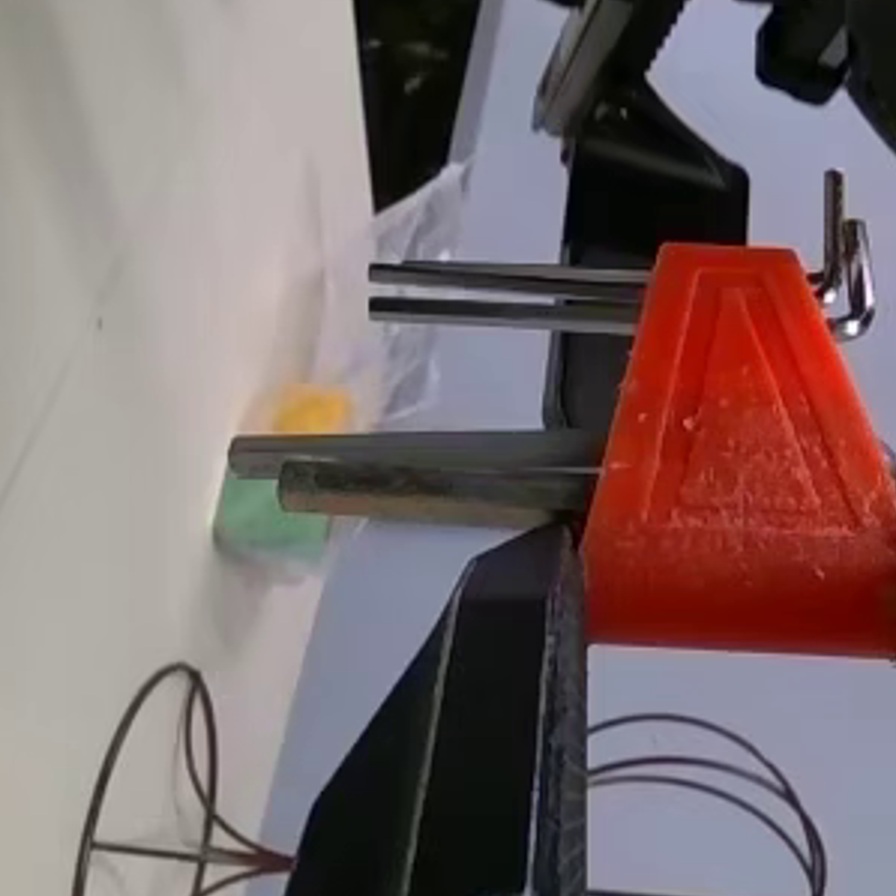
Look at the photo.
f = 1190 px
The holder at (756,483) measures 0.024 meters across.
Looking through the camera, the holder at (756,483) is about 0.100 meters away.
